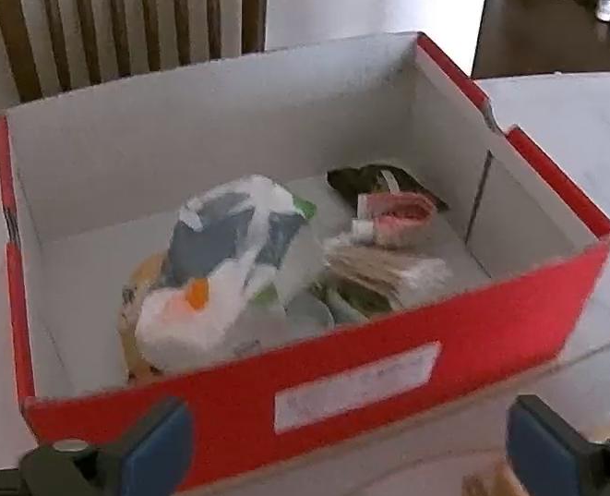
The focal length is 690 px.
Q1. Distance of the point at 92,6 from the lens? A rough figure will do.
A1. The point at 92,6 lies at roughly 106 centimeters from the camera.

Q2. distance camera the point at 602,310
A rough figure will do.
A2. The point at 602,310 has a depth from the camera of 42 centimeters.

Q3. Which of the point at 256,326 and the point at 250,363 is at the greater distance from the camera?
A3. Of the point at 256,326 and the point at 250,363, the camera is farther from the point at 256,326.

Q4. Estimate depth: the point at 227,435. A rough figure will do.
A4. Judging by eye, the point at 227,435 is 30 centimeters from the camera.

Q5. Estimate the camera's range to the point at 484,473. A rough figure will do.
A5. Measured from the camera, the point at 484,473 is 34 centimeters away.

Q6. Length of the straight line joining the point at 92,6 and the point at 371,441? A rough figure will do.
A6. The distance from the point at 92,6 to the point at 371,441 is 94 centimeters.

